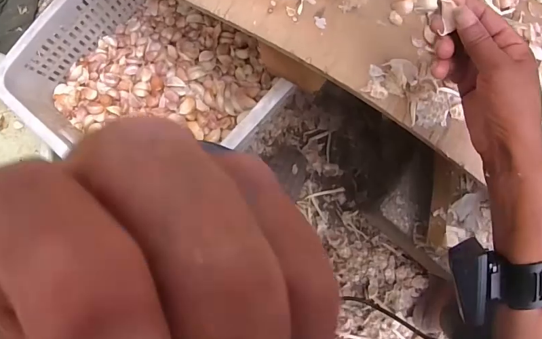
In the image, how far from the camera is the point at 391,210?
62.7cm

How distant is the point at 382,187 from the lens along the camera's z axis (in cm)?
80.3

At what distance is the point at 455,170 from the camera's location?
0.552 m

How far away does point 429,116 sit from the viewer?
1.308ft

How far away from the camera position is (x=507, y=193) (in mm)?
278

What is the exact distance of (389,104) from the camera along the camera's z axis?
0.405 metres

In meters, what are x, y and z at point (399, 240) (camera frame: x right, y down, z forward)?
(0.259, 0.134, 0.789)

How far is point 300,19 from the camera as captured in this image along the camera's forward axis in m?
0.420

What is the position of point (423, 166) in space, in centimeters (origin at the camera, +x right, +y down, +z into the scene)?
(24.0, -0.5, 62.0)

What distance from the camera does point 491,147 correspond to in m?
0.284

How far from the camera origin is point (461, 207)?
0.546 m

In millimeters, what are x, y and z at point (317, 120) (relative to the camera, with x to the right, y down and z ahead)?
(97, -99, 844)
